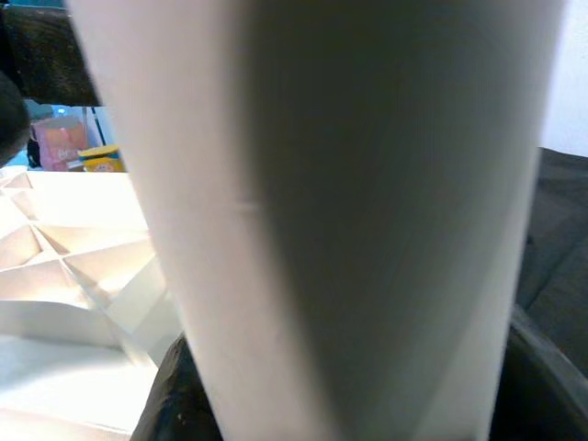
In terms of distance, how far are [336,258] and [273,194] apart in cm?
1.1

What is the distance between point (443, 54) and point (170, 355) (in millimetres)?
62

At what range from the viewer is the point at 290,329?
52mm

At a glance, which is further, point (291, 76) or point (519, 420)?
point (519, 420)

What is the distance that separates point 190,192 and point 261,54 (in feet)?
0.07

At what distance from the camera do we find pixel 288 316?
5.1cm

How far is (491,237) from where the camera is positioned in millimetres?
52

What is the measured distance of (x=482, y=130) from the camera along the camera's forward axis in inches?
1.77

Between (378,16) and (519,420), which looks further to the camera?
(519,420)

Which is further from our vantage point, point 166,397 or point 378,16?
point 166,397

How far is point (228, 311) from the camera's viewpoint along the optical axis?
54 millimetres

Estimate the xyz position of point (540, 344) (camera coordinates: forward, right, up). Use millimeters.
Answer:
(62, 41, -21)

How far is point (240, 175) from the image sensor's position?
0.147 feet

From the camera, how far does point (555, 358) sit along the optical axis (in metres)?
0.06

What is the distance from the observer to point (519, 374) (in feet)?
0.20

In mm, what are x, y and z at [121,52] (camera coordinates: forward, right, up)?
(46, -21, 20)

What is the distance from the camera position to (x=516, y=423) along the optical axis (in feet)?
0.20

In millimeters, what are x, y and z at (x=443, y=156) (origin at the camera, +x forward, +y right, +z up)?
(44, 18, 7)

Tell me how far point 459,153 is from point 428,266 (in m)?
0.01

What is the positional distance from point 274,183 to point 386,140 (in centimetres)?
1.4
